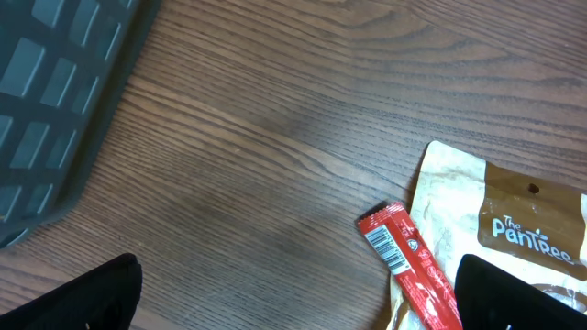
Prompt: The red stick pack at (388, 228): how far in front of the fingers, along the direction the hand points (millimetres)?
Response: approximately 95 mm

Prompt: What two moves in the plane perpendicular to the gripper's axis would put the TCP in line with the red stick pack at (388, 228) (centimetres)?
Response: 6.5 cm right; 5.7 cm down

